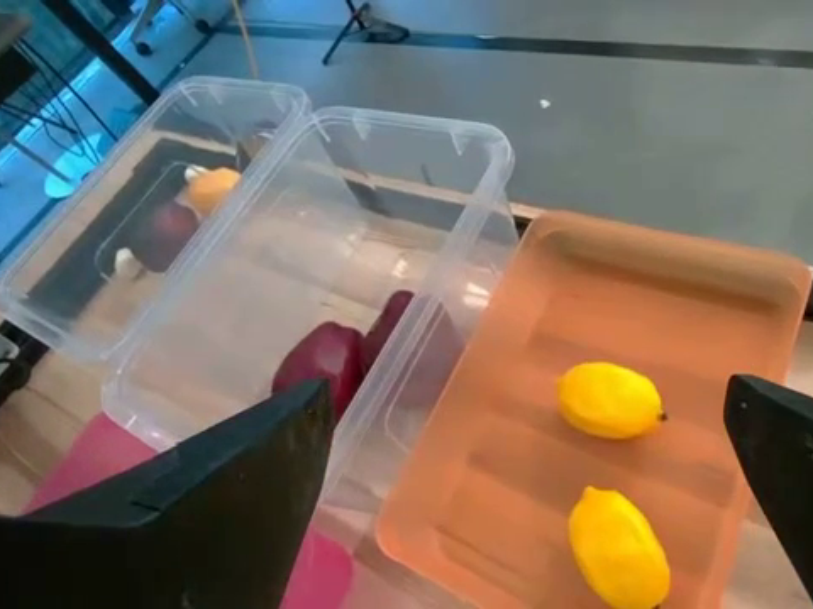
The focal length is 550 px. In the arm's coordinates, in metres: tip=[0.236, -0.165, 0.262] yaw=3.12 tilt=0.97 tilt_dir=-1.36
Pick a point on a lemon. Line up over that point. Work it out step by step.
Lemon: pixel (620, 555)
Where the gripper would land: (647, 563)
Error right in the image ≈ -0.014 m
Error up in the image ≈ 0.005 m
Image right, in the arm's axes = (cos(yaw), sin(yaw)) = (cos(3.12), sin(3.12)) = (-1.000, 0.022)
Image up, in the arm's axes = (-sin(yaw), cos(yaw)) = (-0.022, -1.000)
Move = error right · image right + error up · image up = -0.014 · (-1.000, 0.022) + 0.005 · (-0.022, -1.000) = (0.014, -0.005) m
Goal = tip + move = (0.236, -0.165) + (0.014, -0.005) = (0.250, -0.170) m
Distance to move = √(0.014² + (-0.005)²) = 0.015 m
Lined up before moving (within 0.02 m)? 0.015 < 0.02, so yes
